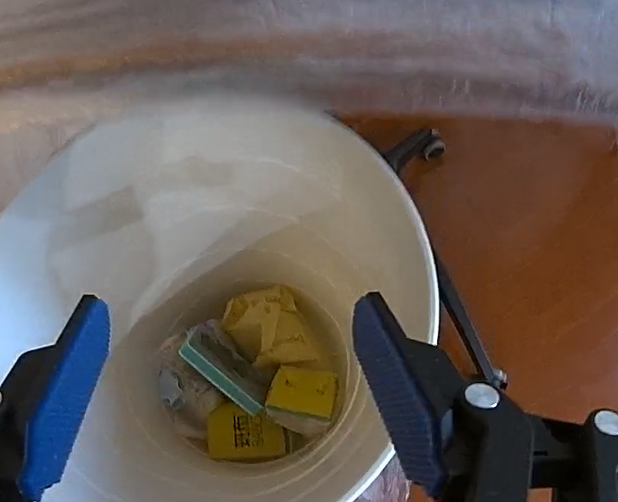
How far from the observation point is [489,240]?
1.037m

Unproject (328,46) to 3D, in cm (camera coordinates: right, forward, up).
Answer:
(0.8, 15.0, 6.9)

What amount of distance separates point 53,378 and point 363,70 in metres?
0.129

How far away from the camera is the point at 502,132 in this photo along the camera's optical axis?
44.96 inches

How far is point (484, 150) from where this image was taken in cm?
112.5

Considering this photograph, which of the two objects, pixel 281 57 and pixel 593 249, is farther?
pixel 593 249

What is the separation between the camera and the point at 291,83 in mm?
155

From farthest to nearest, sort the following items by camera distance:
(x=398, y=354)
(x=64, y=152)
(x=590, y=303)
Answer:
(x=590, y=303)
(x=64, y=152)
(x=398, y=354)

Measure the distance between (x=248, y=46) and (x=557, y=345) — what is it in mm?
1004

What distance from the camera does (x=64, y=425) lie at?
0.079 metres

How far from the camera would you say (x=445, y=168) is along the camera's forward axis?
1119 mm

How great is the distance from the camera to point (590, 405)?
869mm

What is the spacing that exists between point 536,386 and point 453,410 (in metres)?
0.987

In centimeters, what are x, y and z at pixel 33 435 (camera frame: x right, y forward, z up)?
(-4.5, 6.7, -3.3)

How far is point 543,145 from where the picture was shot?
1113 millimetres

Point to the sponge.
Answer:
(219, 369)

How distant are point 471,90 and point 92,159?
0.178m

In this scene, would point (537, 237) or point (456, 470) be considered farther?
point (537, 237)
